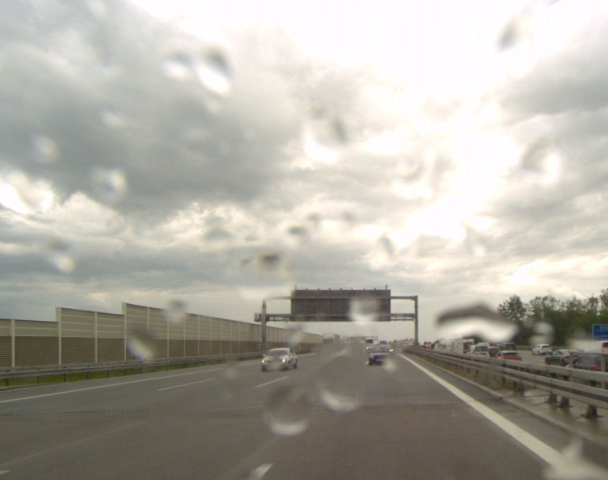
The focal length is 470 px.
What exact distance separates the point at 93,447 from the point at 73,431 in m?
2.16

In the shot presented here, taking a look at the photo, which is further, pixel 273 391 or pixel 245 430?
pixel 273 391

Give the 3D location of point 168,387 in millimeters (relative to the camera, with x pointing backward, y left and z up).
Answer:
(-20707, 5758, -6414)

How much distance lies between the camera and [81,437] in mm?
9343

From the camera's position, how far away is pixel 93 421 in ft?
38.2

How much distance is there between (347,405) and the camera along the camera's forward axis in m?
11.8

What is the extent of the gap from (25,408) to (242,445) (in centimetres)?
1074

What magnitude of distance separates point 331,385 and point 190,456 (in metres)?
11.2

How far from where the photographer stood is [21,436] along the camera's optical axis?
9952 mm

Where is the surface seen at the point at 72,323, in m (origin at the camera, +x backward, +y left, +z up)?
(-35.93, 15.99, -6.17)

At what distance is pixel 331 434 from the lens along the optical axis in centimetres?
821

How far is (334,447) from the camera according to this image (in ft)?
23.1

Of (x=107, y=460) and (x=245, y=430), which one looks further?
(x=245, y=430)

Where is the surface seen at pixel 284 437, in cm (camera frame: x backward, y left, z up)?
(-819, 37, -356)

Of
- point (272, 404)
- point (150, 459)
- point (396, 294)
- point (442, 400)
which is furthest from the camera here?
point (396, 294)

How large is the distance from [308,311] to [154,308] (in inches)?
1423

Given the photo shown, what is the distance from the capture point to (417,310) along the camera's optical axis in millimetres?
76765

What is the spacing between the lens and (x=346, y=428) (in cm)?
852

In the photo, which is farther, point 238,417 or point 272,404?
point 272,404

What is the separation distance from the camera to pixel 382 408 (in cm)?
1105

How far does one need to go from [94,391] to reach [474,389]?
51.1 feet

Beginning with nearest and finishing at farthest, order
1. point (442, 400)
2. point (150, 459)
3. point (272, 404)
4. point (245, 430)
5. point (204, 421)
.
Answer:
point (150, 459) < point (245, 430) < point (204, 421) < point (442, 400) < point (272, 404)

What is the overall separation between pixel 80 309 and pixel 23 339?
5.73 m
